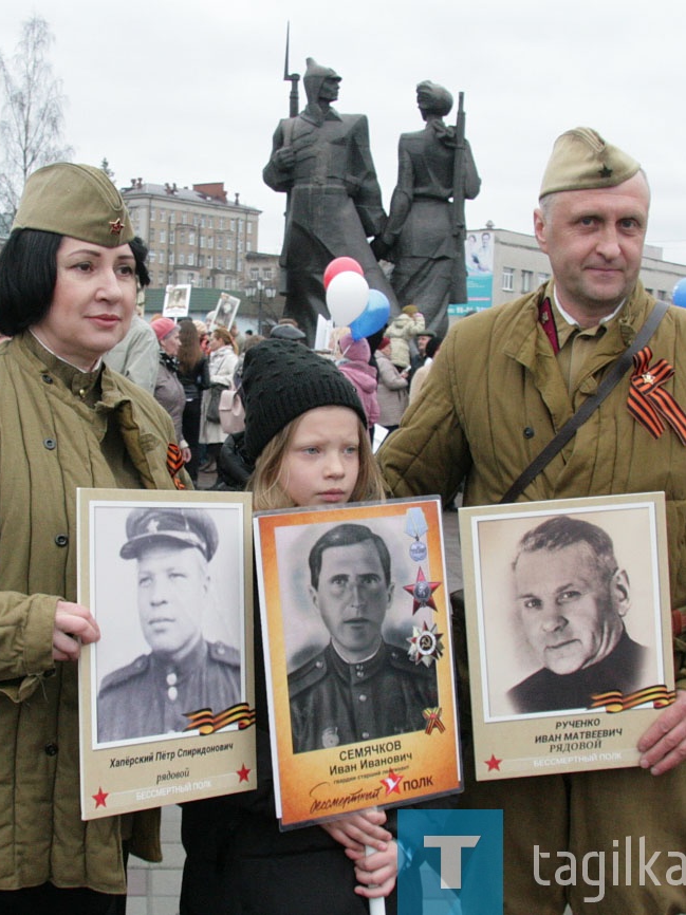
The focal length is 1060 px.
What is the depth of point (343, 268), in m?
9.80
